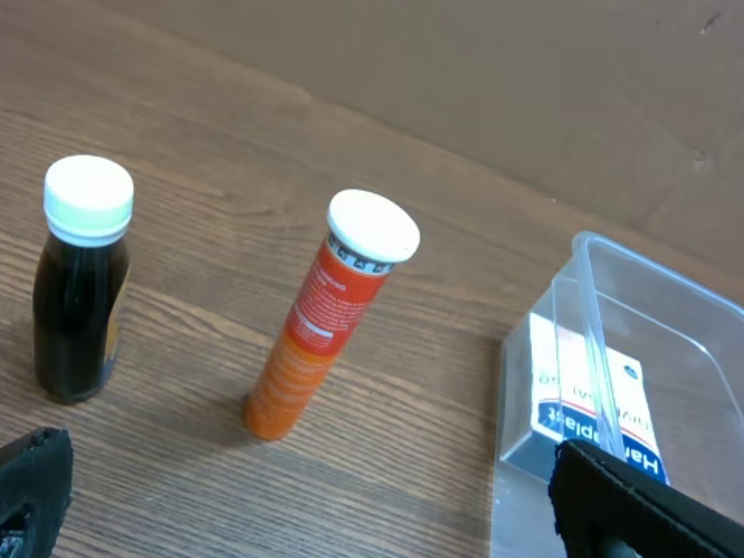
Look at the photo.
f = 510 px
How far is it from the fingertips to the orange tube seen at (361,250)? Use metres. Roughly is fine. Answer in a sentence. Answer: The distance from the fingertips to the orange tube seen at (361,250) is 0.08 m.
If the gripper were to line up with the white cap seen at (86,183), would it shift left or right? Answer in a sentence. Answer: For alignment with the white cap seen at (86,183), the direction of travel is left.
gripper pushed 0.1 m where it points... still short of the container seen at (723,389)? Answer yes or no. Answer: yes
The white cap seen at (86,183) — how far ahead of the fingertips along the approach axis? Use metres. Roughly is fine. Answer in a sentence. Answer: In the gripper's forward direction, the gap from the tips to the white cap seen at (86,183) measures 0.10 m.
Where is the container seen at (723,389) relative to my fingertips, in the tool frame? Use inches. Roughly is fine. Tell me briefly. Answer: Move 10 in right, 5 in down and 7 in forward.
